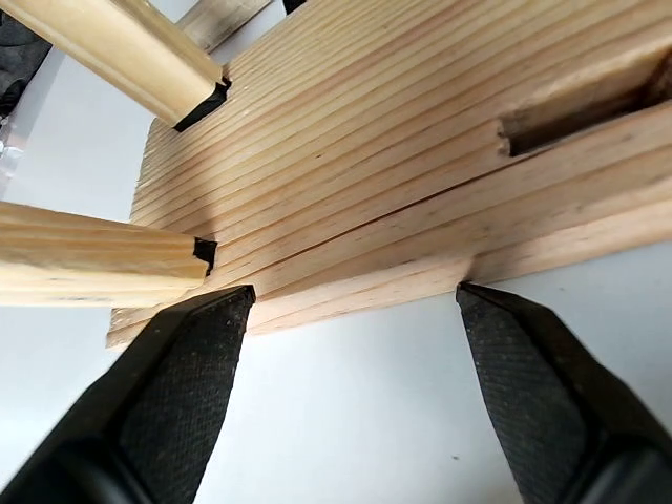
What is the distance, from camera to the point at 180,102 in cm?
16.0

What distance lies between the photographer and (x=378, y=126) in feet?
0.36

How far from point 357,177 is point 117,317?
0.12 meters

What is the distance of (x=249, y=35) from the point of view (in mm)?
224

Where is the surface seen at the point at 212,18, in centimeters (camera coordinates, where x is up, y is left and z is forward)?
(17.7, 9.2, 22.1)

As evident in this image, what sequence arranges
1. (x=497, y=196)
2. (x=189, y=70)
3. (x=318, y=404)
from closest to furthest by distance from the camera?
(x=497, y=196)
(x=318, y=404)
(x=189, y=70)

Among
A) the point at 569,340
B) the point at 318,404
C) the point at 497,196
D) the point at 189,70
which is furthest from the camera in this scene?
the point at 189,70

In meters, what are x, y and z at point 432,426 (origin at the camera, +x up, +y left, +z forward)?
(-0.045, -0.025, 0.092)

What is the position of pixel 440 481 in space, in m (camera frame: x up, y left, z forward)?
(-0.057, -0.026, 0.087)

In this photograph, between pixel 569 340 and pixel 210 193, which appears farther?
pixel 210 193

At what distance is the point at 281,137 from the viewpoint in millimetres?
132

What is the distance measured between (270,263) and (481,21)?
0.10 m

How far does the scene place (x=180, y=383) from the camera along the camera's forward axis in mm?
61

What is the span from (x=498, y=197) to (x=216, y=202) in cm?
11.3

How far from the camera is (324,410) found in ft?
0.36

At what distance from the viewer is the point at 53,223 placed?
0.293 feet

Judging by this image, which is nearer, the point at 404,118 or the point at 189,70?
the point at 404,118

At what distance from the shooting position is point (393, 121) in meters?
0.11

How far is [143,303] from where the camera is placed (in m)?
0.12

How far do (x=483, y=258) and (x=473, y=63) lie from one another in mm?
62

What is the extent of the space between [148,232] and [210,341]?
0.195 feet

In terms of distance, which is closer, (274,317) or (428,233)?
(428,233)

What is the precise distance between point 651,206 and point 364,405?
0.09m
